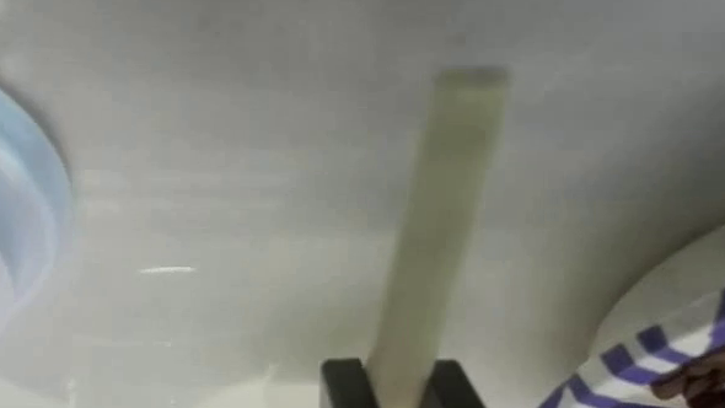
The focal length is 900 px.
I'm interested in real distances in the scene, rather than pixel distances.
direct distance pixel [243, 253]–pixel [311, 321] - 1.3 inches.
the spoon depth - 7.2 inches.
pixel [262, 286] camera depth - 7.7 inches.
